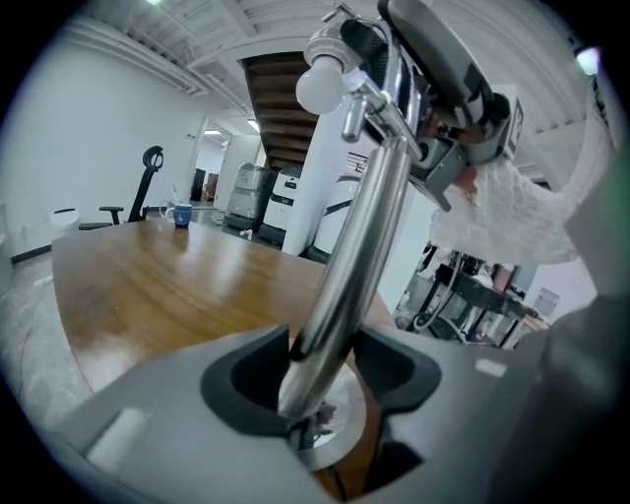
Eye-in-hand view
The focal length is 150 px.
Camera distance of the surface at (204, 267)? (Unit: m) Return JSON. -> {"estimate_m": 0.317}
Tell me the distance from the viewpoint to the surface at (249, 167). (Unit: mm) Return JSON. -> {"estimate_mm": 1903}
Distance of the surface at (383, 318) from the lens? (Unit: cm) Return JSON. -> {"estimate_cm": 32.8}
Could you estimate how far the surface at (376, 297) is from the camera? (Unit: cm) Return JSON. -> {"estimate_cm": 42.2}
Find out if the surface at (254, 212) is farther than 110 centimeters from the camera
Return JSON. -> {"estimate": true}
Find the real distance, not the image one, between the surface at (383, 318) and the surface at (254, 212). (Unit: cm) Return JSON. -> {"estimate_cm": 214.0}
